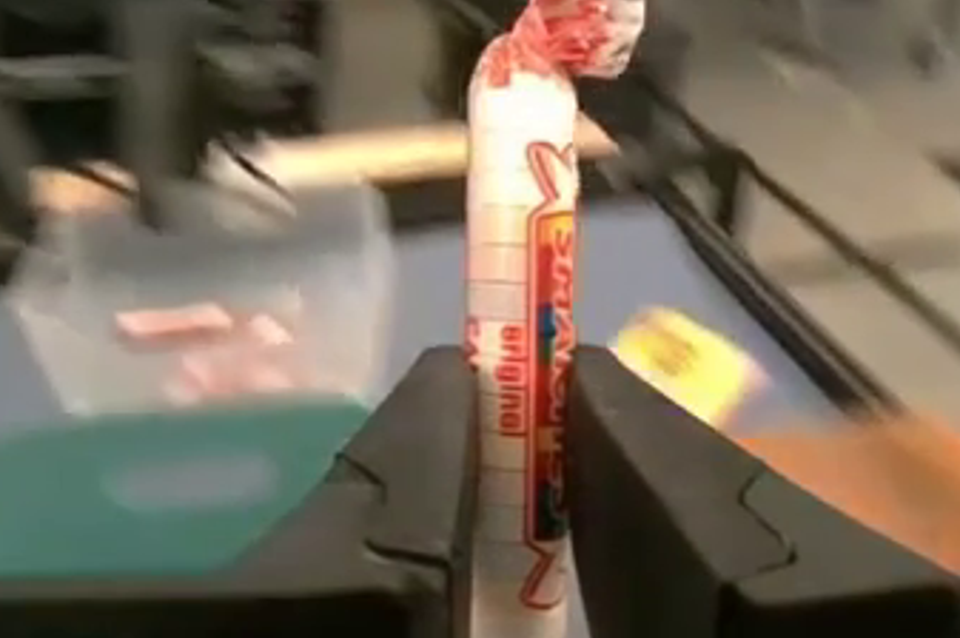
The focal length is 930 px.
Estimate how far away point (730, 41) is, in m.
3.662
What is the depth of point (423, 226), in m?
0.692
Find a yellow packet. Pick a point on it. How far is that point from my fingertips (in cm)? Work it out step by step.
Where the fingertips would meet: at (531, 383), depth ≈ 10.9 cm
Yellow packet: at (673, 351), depth ≈ 54.4 cm
Ahead = object depth - fingertip depth = 54.4 - 10.9 = 43.5 cm
Right of the fingertips ≈ 12.6 cm
Down from the fingertips ≈ 5.5 cm
Total distance = √(ahead² + right² + down²) = √(43.5² + 12.6² + 5.5²) = 45.6 cm
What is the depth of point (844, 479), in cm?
41.4
